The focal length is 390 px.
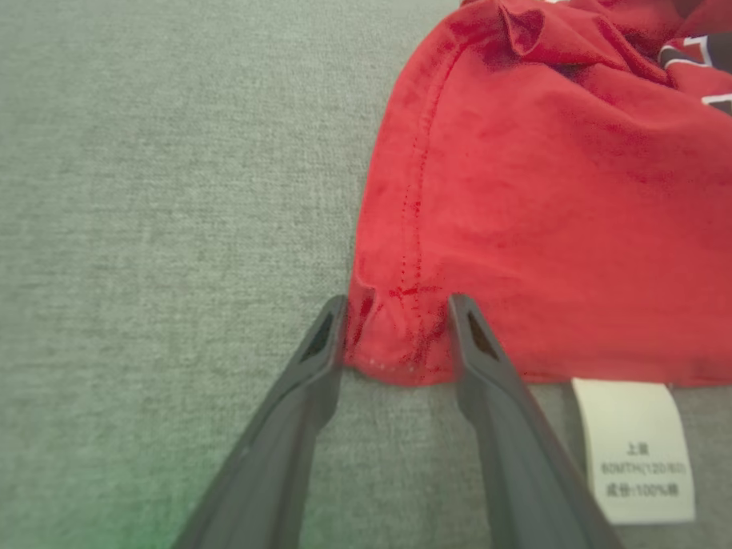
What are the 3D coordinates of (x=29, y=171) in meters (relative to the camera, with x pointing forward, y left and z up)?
(0.114, 0.096, 0.029)

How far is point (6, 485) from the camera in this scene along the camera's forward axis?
7.4cm

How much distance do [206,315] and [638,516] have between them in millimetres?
115

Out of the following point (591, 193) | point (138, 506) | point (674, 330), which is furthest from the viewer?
point (591, 193)

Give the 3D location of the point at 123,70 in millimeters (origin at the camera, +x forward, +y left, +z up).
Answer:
(147, 88, 74)

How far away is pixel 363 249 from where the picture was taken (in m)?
0.11

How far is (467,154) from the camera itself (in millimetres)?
145

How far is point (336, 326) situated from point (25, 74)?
0.485ft

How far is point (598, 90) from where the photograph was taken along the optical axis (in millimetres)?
164

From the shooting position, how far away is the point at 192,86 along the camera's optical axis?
0.14 meters

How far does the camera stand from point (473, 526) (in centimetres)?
8.1

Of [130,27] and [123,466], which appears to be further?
[130,27]

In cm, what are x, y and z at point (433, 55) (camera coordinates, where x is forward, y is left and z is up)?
(17.1, -3.0, 9.6)

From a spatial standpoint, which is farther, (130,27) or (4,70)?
(130,27)

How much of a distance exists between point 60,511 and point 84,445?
0.041 feet

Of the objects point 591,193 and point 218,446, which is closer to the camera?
point 218,446

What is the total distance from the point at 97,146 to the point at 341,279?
0.283ft

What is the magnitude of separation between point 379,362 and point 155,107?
0.378 feet

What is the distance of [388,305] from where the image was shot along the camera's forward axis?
4.11 inches

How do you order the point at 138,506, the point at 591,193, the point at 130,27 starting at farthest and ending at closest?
the point at 130,27 > the point at 591,193 > the point at 138,506

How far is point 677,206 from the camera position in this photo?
13.7 cm

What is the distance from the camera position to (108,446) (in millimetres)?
80

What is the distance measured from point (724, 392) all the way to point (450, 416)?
0.311 ft
